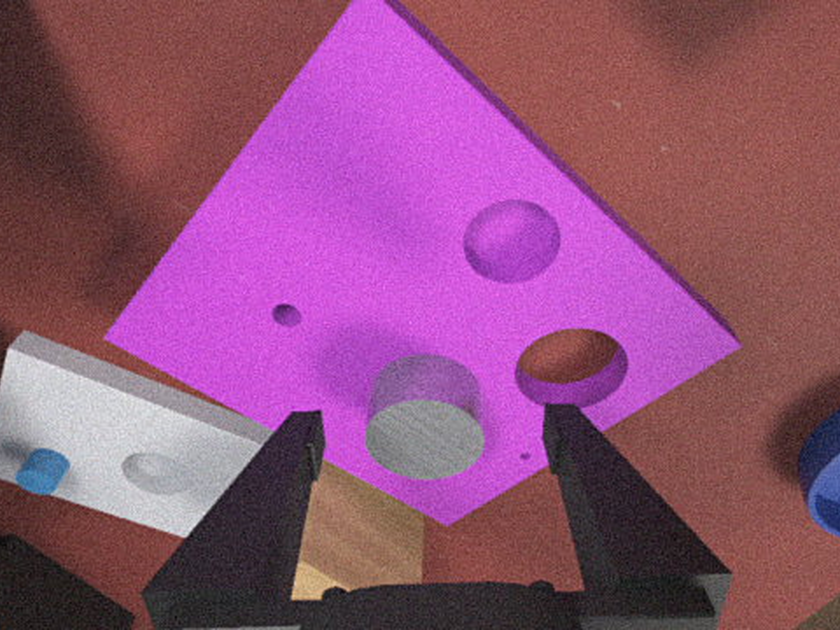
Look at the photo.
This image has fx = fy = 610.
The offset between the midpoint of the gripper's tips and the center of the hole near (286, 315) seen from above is 2.0 inches.
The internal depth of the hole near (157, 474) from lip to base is 0.3 inches.
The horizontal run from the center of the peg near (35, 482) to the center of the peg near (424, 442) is 6.5 inches.
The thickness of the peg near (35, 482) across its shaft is 0.6 inches.
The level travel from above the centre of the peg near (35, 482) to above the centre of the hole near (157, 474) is 1.7 inches.
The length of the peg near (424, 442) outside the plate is 0.9 inches.
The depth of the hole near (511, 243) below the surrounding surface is 0.4 inches.
